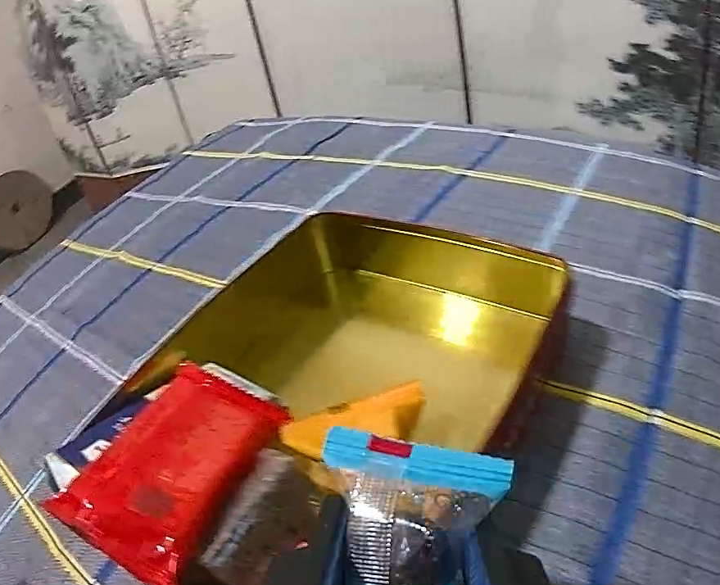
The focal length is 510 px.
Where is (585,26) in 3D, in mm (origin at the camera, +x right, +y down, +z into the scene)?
(391, -507, 766)

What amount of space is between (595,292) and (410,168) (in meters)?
0.246

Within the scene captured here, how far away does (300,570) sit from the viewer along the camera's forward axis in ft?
0.272

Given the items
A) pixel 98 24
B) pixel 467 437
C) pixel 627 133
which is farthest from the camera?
pixel 98 24

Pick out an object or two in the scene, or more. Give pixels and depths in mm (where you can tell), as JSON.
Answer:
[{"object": "red tin", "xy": [518, 375]}, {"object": "worktop", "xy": [699, 383], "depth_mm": 222}, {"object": "blue-edged clear snack packet", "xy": [412, 531]}, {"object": "red packet", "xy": [166, 473], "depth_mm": 178}]

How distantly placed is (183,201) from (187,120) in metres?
1.158

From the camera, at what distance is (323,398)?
0.887 feet

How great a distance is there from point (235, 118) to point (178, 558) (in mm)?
1403

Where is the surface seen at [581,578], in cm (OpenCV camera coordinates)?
(8.7, 11.1, 16.1)

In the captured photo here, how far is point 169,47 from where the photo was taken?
134.5cm

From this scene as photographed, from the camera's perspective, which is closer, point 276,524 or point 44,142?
point 276,524

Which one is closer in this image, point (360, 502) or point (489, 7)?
point (360, 502)

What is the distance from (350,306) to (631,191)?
10.56 inches

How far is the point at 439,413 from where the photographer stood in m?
0.246

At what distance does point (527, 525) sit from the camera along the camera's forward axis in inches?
7.34

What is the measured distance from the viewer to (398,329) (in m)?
0.301

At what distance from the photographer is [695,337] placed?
0.814 ft

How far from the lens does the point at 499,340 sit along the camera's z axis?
27.7cm
